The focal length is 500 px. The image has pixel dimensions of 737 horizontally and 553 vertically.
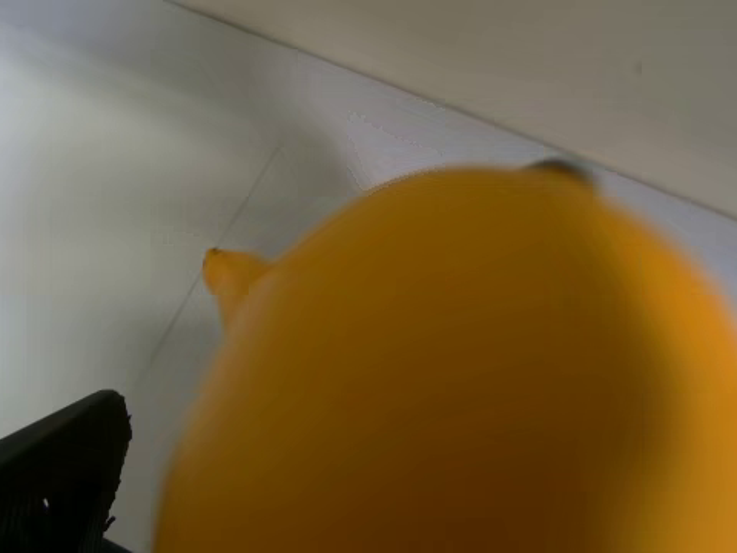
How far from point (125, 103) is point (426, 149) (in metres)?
0.123

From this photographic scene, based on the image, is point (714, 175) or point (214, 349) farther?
point (714, 175)

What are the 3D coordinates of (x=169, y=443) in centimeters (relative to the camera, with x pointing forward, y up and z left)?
(14.8, -5.1, 6.1)

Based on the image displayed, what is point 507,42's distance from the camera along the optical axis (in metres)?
0.173

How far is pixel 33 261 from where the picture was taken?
6.55 inches

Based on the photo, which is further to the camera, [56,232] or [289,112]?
[289,112]

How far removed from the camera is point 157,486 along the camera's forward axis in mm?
143

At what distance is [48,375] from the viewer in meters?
0.152

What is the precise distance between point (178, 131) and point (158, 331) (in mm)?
82

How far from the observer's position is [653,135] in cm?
18.2

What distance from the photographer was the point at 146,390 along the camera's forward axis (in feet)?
0.504

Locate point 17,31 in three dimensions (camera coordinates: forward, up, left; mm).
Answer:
(205, 107, 152)

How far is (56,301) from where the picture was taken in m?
0.162

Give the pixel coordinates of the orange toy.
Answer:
(485, 369)

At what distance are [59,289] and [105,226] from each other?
2.7 centimetres

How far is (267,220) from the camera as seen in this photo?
0.181 meters
